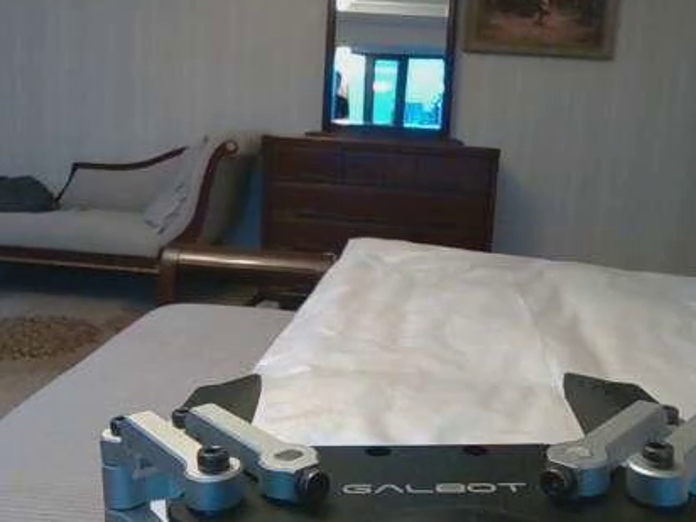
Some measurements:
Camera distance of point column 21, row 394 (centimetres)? Roughly 226.8 cm.
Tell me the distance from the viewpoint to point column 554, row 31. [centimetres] 346.0 cm, roughly.
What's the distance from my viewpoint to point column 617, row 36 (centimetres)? 343.7 cm from the camera.
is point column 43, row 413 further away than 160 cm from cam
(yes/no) no
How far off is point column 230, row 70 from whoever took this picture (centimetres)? Around 366.8 cm.
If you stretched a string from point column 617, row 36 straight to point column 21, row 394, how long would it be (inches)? The distance is about 127.0 in.
